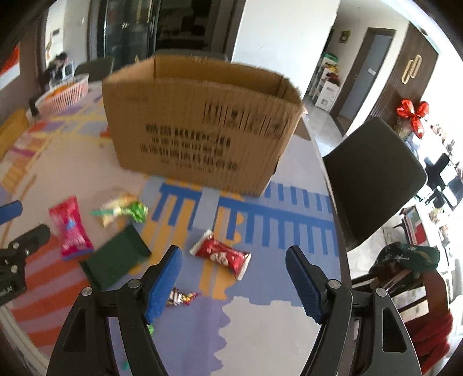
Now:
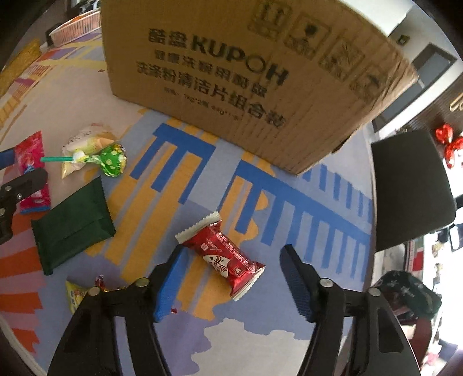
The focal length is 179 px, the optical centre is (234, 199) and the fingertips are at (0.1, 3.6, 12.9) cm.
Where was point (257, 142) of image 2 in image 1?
[226, 182]
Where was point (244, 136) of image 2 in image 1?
[217, 181]
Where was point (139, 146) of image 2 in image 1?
[152, 200]
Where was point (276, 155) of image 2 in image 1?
[241, 187]
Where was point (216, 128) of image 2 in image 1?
[199, 179]
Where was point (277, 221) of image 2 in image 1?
[252, 228]
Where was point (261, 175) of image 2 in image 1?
[235, 202]
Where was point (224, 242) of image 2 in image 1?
[219, 245]
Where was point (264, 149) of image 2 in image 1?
[232, 186]
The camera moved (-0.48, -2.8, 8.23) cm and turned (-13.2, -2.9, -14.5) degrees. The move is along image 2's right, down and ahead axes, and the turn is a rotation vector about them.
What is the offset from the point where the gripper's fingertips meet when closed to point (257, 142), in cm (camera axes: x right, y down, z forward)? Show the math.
Match in image 1: (226, 182)
Lens distortion: too large to triangulate
Estimated depth ~ 14.6 cm
Right of the camera ~ 2.0 cm
Down from the camera ~ -4.9 cm
From the fingertips = (right, down, depth) - fingertips = (2.0, -4.9, 14.6) - (0.1, 3.6, 12.9) = (1.9, -8.5, 1.7) cm
Between the fingers? no
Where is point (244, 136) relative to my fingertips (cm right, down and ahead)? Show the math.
Match in image 1: (217, 181)
Lens distortion: small
Corrected for the turn = (217, 181) rotated by (13.2, 2.9, 14.5) degrees = (236, 135)
Disparity in x = 236 - 244 = -8 px, too small to triangulate
Estimated depth ~ 14.6 cm
Right of the camera ~ 0.8 cm
Down from the camera ~ -5.3 cm
From the fingertips = (right, down, depth) - fingertips = (0.8, -5.3, 14.6) - (0.1, 3.6, 12.9) = (0.7, -8.9, 1.7) cm
Between the fingers? no
